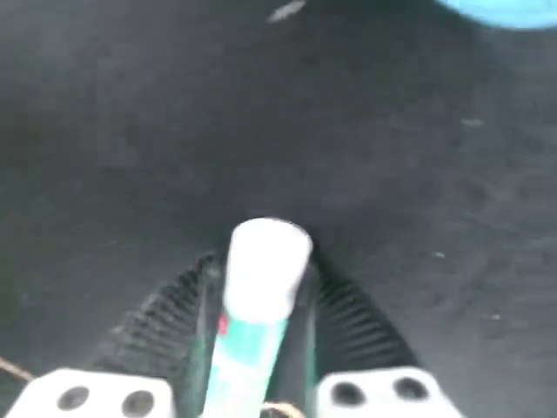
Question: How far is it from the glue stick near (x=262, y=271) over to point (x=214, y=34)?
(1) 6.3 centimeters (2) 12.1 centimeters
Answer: 1

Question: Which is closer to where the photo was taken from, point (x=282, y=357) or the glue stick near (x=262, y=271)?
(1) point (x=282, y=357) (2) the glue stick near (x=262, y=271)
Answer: 2

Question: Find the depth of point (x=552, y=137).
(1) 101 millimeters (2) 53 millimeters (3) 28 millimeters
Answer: 1

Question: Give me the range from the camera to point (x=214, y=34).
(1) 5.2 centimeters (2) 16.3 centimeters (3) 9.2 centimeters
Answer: 3

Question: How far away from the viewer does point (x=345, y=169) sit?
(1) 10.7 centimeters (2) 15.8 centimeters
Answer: 1

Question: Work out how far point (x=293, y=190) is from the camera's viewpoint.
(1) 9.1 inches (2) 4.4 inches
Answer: 2

